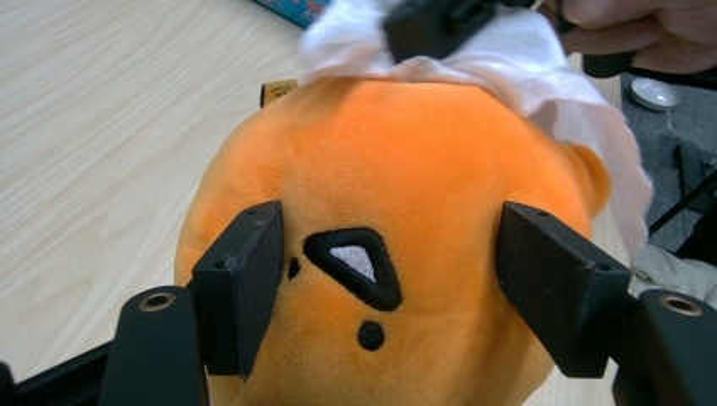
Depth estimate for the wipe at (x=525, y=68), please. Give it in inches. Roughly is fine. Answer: I'd say 5 inches.
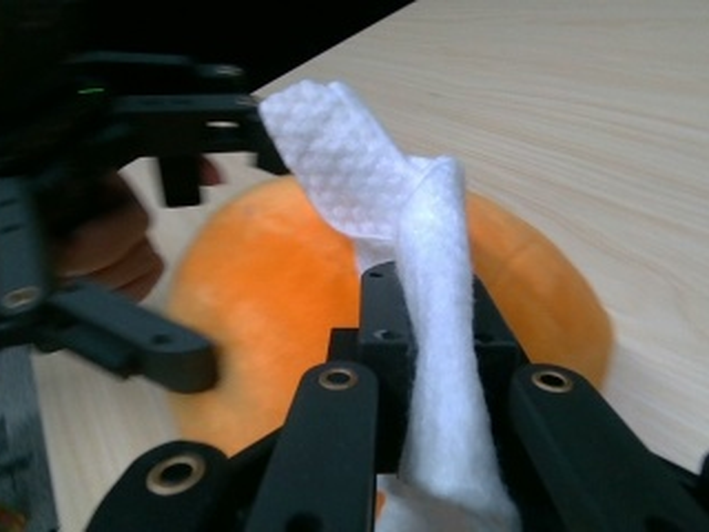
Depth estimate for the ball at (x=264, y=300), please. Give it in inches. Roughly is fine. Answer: I'd say 4 inches.
